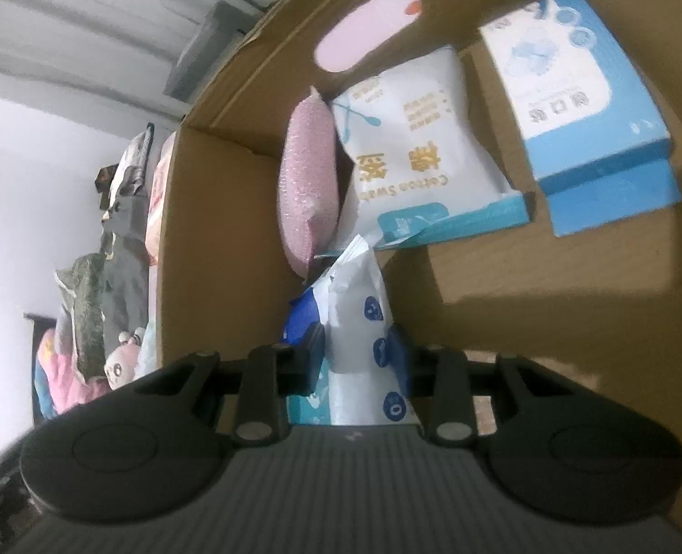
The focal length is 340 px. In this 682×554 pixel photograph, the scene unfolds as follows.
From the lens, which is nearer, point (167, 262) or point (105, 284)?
point (167, 262)

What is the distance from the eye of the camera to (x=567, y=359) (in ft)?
0.393

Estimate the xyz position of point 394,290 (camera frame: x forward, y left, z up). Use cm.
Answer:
(18.7, -3.0, -0.7)

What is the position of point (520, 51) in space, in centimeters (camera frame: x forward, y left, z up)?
(11.9, -8.5, 10.7)

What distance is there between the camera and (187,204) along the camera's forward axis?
7.49 inches

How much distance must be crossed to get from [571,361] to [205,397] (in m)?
0.138

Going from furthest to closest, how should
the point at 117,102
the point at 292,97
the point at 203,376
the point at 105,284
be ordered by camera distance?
the point at 117,102, the point at 105,284, the point at 292,97, the point at 203,376

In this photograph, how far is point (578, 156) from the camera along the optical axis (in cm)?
10.3

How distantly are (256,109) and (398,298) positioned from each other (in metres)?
0.153

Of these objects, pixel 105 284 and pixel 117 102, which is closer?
pixel 105 284

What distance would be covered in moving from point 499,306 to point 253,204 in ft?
0.545

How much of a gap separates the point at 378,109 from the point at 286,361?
0.134m

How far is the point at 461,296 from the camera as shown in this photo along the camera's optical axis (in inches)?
6.23

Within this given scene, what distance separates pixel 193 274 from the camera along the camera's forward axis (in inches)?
7.09

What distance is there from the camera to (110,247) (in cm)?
58.3

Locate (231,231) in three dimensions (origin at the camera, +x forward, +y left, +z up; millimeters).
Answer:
(205, 69, 28)

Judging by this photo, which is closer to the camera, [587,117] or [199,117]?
[587,117]

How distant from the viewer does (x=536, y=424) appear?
55 millimetres

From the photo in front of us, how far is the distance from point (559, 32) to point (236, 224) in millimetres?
215

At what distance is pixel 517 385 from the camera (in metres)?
0.069

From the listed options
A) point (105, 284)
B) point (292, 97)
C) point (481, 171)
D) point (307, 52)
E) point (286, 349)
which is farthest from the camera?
point (105, 284)

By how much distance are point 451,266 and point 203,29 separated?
178.3 cm

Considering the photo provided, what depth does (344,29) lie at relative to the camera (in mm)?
153
